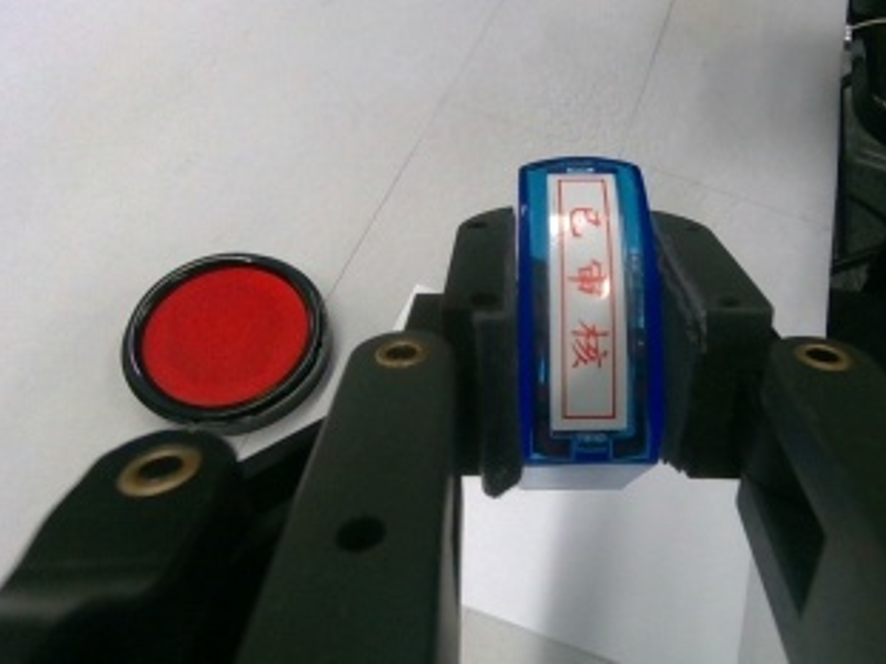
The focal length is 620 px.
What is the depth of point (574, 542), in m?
0.209
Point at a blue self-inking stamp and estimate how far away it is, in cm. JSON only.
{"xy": [591, 400], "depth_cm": 9.8}
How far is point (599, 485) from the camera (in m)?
0.116
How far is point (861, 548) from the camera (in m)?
0.056
